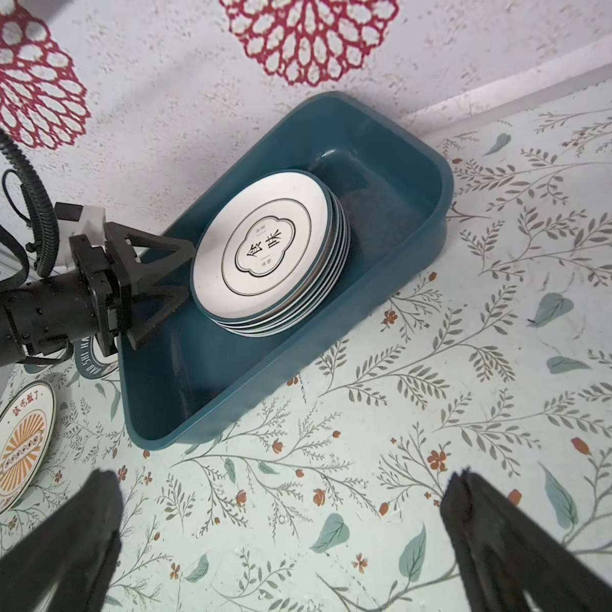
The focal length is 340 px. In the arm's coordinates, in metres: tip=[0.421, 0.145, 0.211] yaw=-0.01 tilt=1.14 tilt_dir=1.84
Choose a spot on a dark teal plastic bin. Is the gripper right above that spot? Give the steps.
Dark teal plastic bin: at (388, 175)
Going straight down, the gripper lands at: (434, 520)
Gap right in the picture ≈ 0.028 m (as if seen from straight overhead; perspective puts the point's pixel left of the landing spot)
Gap up in the picture ≈ 0.287 m
Picture right, in the arm's axes = (cos(yaw), sin(yaw)) = (cos(-0.01), sin(-0.01)) = (1.000, -0.010)
Picture up, in the arm's axes = (-sin(yaw), cos(yaw)) = (0.010, 1.000)
Move = gap right · picture right + gap up · picture up = 0.028 · (1.000, -0.010) + 0.287 · (0.010, 1.000) = (0.031, 0.287) m
New position = tip + move = (0.421, 0.145) + (0.031, 0.287) = (0.452, 0.432) m
Length of the move = √(0.031² + 0.287²) = 0.289 m
Lined up (within 0.02 m)? 0.289 ≥ 0.02, so no
